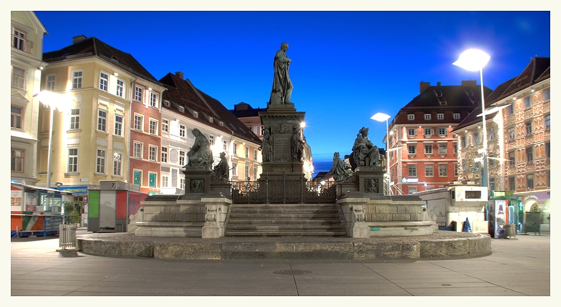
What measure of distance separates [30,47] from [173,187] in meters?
18.5

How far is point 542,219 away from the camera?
36438 millimetres

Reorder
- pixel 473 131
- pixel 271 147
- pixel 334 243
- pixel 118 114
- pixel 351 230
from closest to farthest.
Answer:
pixel 334 243 < pixel 351 230 < pixel 271 147 < pixel 118 114 < pixel 473 131

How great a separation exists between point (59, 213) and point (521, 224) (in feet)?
96.2

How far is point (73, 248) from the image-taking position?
13.6 metres

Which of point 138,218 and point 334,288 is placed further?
point 138,218

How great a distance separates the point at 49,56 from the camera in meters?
42.2

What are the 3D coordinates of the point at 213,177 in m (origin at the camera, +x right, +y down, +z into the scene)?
(-2.71, 0.95, 17.94)

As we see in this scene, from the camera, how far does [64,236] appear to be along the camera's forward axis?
13.8m

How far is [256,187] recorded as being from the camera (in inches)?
747

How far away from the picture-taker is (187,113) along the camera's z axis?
4969 cm

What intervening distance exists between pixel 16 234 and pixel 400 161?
5566 cm

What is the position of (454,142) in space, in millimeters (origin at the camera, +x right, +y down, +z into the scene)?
(26045, -1708, 66312)

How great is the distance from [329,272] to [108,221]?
59.7 ft

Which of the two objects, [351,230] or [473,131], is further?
[473,131]

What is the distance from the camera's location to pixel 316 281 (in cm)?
806

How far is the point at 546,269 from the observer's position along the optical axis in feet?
33.4

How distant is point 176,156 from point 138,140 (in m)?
5.58

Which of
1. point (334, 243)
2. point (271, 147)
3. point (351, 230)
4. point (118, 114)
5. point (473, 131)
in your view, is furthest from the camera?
point (473, 131)

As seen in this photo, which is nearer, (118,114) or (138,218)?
(138,218)

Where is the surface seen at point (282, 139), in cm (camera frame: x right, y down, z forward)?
(7, -64, 2033)

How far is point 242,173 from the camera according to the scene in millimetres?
58469

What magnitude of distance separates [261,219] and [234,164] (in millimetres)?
40954
